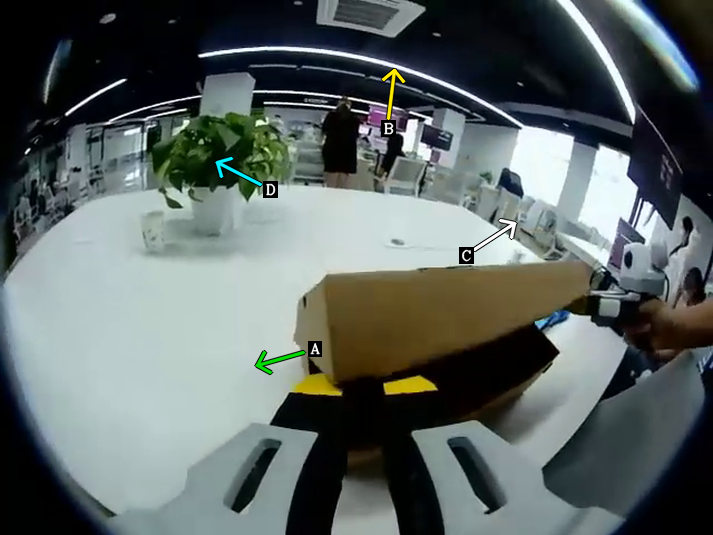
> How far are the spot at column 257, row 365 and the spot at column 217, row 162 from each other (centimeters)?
Close to 39.1cm.
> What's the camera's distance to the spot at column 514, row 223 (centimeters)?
That's 409.2cm.
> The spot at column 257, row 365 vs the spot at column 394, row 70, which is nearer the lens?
The spot at column 257, row 365.
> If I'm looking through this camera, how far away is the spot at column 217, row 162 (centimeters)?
37.5cm, roughly.
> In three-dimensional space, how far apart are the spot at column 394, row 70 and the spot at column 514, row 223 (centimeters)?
The distance is about 414.7cm.
